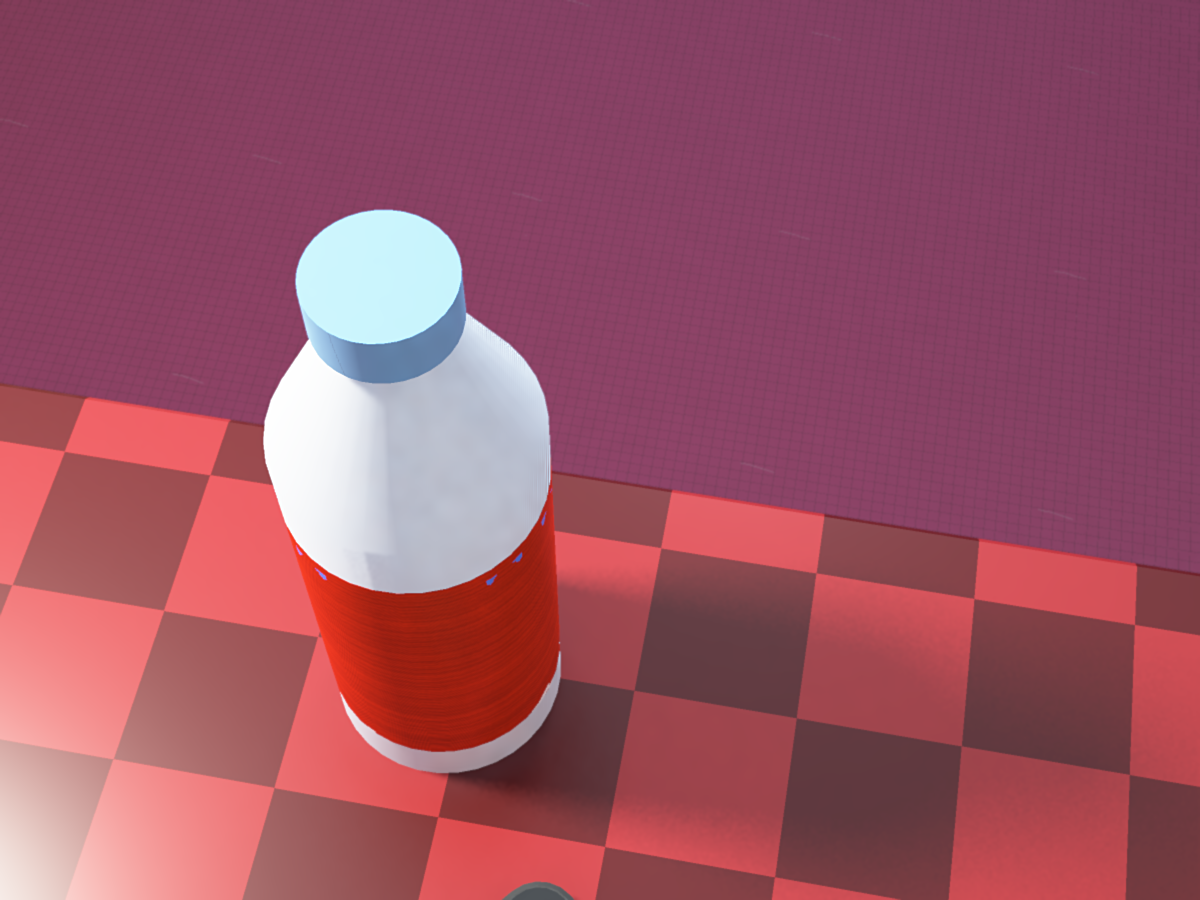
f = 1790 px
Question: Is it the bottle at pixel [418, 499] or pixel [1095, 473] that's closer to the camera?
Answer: bottle at pixel [418, 499]

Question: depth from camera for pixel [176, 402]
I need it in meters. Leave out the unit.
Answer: 1.58

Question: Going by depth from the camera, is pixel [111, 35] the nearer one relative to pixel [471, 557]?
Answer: No.

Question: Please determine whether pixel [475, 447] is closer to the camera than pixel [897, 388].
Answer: Yes.

